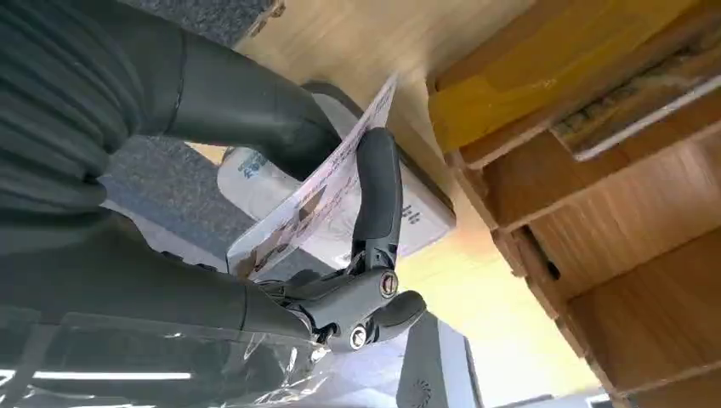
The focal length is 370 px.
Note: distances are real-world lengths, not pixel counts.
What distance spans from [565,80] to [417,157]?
98 mm

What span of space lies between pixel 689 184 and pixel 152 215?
1.42 m

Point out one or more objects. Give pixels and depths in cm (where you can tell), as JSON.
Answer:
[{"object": "printed card", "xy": [315, 201]}, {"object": "sensor", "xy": [429, 223], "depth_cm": 20.9}, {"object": "tray", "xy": [612, 212], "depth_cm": 17.0}]

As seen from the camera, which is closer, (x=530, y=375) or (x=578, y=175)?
(x=578, y=175)

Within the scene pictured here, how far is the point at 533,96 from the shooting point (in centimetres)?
12.8

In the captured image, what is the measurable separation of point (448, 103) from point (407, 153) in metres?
0.06

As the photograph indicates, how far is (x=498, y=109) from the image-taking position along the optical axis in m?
0.14

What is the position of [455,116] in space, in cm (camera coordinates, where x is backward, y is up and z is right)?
(-14.5, 3.6, 3.7)

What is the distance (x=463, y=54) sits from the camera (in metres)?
0.17

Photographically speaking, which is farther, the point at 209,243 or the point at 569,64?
the point at 209,243

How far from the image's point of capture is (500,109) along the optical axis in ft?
0.44

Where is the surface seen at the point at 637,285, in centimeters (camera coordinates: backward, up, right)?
(-17.7, -3.8, 13.4)

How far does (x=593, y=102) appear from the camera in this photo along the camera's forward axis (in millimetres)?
114

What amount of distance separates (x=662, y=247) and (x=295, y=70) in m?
0.20

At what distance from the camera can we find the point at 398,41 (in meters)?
0.17

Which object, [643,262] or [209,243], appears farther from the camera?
[209,243]

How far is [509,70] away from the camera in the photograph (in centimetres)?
14.6

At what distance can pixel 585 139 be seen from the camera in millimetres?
93
